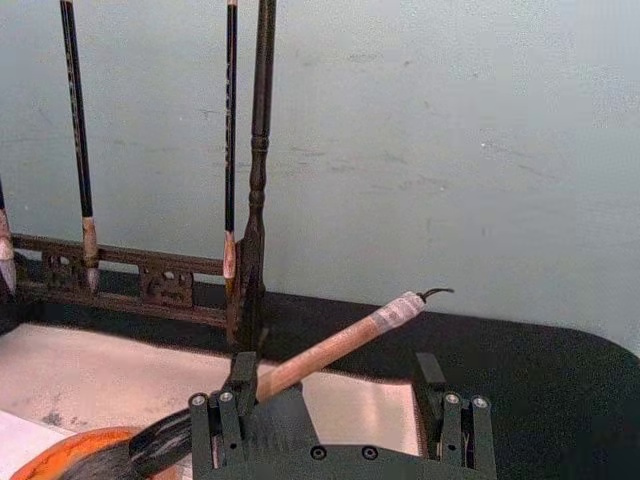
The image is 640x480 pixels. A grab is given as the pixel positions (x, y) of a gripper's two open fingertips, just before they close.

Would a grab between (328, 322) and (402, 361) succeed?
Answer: No

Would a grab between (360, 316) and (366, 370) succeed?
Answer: Yes

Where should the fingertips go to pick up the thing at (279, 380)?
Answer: [[329, 325], [331, 384]]

